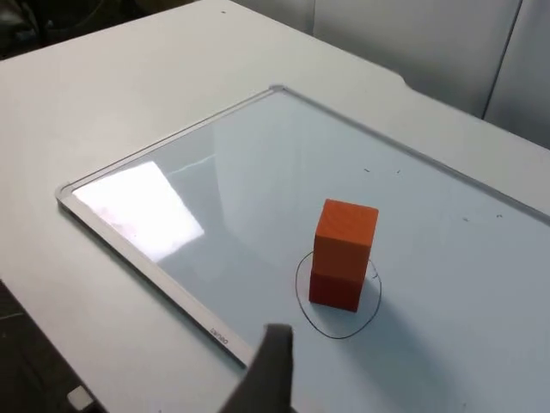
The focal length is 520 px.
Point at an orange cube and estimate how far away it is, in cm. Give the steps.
Location: (345, 237)
Endpoints: (313, 249), (368, 260)
Apparent size = sqrt((368 - 313)**2 + (260 - 249)**2) = 56 px
True size ~ 4.8 cm
Depth = focal length * true size / apparent size = 520 * 4.8 / 56 = 44.6 cm
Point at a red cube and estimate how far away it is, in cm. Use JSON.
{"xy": [335, 288], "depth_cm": 49.4}
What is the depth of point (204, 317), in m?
0.507
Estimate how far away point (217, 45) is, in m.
0.961
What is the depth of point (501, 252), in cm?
58.4
